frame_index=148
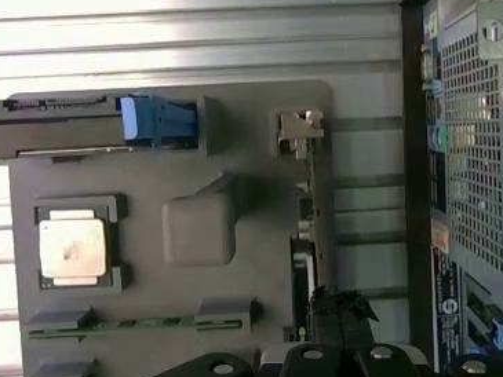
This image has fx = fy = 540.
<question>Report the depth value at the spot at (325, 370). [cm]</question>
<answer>Around 10.2 cm</answer>
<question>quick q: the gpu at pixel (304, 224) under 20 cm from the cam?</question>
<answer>No</answer>
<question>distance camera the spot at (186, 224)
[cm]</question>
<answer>Around 23.5 cm</answer>
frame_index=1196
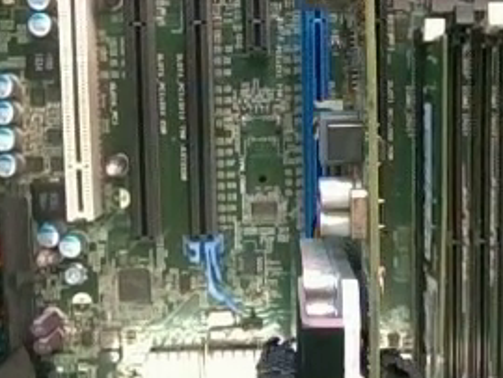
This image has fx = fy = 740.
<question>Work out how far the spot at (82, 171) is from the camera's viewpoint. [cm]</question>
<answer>Around 25.1 cm</answer>
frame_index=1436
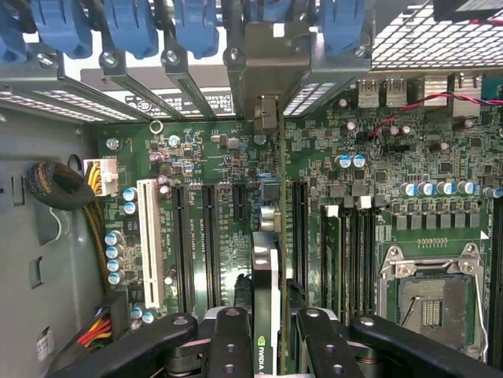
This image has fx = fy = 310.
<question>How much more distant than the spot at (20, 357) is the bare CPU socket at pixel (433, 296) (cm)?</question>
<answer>Around 7.8 cm</answer>
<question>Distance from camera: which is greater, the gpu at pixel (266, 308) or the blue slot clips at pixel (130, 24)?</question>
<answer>The gpu</answer>
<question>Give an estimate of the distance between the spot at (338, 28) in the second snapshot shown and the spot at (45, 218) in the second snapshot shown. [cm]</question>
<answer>Around 12.3 cm</answer>
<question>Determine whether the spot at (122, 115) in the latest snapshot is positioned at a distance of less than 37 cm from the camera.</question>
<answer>Yes</answer>
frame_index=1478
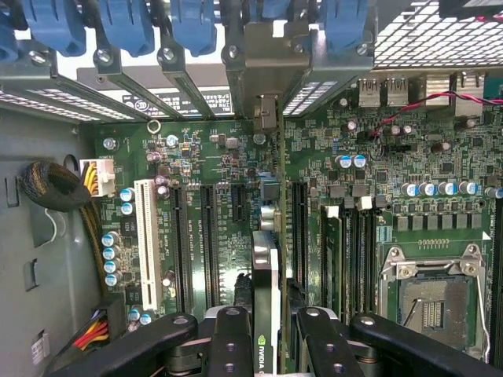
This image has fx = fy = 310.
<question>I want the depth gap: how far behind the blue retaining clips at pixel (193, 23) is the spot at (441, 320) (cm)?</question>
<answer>Around 13.7 cm</answer>
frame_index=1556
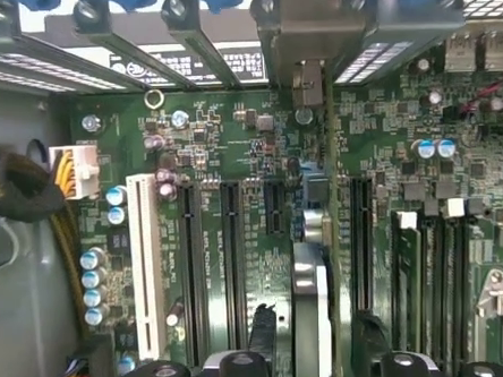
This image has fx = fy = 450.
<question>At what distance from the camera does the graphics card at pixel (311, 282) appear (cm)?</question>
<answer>Around 14.7 cm</answer>
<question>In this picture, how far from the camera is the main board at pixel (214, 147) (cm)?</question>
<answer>Around 21.3 cm</answer>
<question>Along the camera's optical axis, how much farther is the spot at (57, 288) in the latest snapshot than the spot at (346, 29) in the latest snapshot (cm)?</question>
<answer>Around 11.3 cm</answer>
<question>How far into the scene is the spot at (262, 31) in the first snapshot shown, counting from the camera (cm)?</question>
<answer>Around 36.6 cm</answer>
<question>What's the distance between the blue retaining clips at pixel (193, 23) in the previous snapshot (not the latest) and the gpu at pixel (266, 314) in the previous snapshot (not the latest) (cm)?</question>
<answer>Around 11.0 cm</answer>
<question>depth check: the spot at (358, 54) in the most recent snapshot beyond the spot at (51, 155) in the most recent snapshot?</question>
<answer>No</answer>
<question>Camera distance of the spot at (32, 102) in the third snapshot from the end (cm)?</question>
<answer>Around 13.2 cm</answer>
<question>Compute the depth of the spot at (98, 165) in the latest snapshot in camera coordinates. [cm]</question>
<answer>Around 21.7 cm</answer>
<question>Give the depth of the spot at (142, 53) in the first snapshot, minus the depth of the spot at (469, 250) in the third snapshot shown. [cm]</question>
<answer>15.6 cm</answer>
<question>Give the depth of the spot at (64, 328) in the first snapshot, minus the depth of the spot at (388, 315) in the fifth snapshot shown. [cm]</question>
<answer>15.1 cm</answer>
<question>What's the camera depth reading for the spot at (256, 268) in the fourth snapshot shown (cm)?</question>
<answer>Around 12.9 cm</answer>
